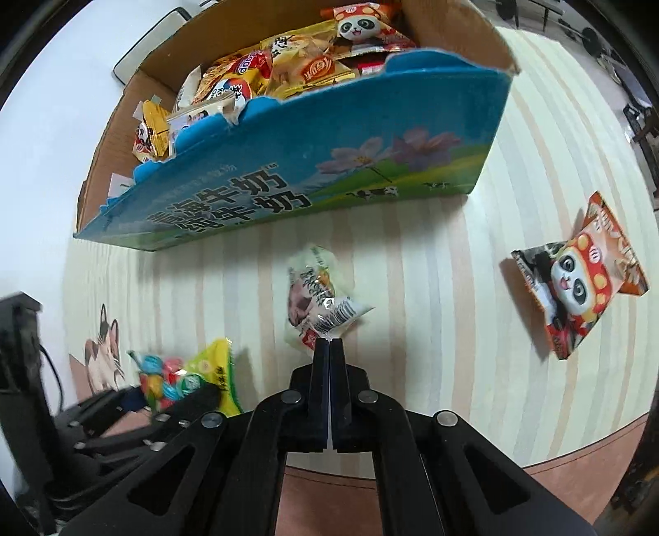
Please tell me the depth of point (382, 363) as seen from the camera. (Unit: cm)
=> approx. 17.2 centimeters
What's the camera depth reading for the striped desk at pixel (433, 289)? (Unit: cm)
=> approx. 16.4 centimeters
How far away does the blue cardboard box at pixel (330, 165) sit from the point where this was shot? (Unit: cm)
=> approx. 12.1 centimeters
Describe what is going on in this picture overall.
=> A black robotic gripper reaches over a table with a pale striped covering, where a few small wrapped snacks lie scattered. Behind them sits an open cardboard box holding more colourful packets. Another dark mechanical arm is visible at the left.
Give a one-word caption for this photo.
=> Snacks
